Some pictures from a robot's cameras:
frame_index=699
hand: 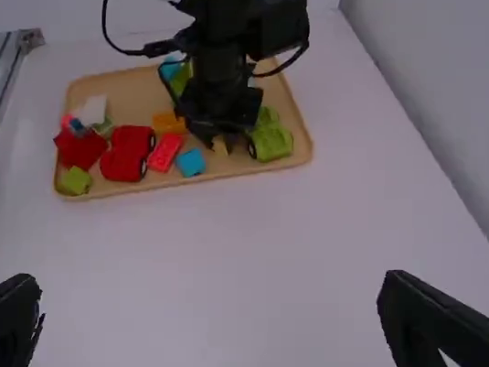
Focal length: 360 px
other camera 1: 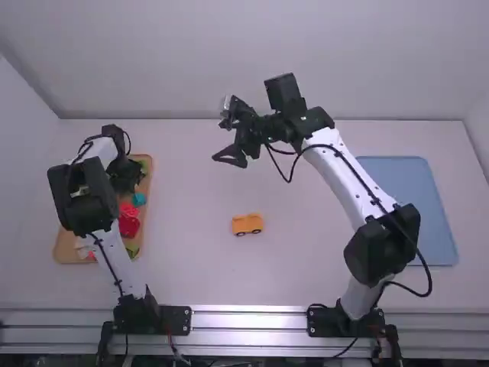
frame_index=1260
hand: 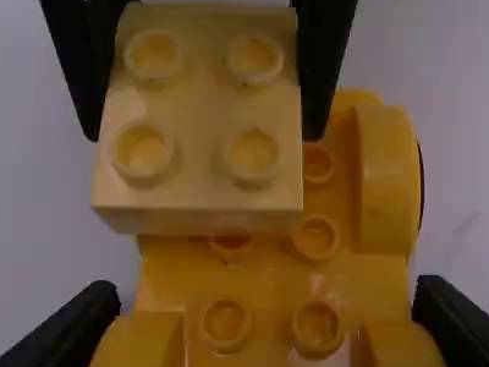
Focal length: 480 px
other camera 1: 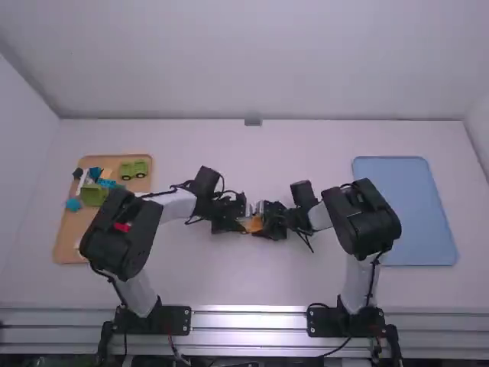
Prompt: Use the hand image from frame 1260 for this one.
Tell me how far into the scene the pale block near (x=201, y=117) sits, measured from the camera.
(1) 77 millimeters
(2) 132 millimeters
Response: 1

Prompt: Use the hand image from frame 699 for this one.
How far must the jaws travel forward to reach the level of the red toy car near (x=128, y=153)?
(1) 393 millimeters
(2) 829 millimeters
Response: 1

